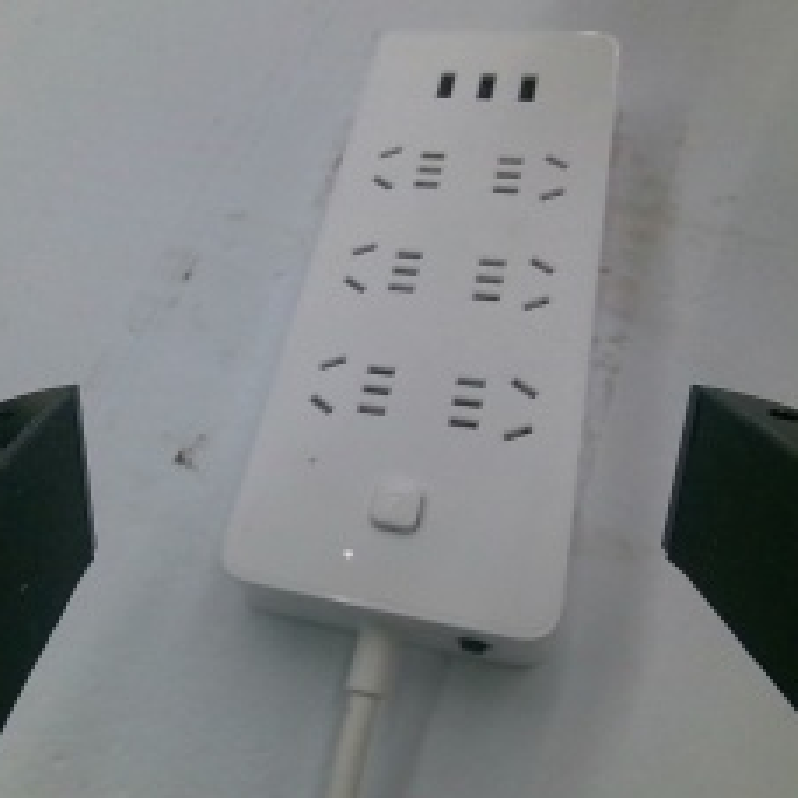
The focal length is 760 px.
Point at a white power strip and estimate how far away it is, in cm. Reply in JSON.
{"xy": [400, 523], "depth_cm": 19.1}
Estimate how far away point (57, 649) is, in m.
0.223
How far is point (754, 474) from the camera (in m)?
0.091
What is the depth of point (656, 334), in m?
0.240
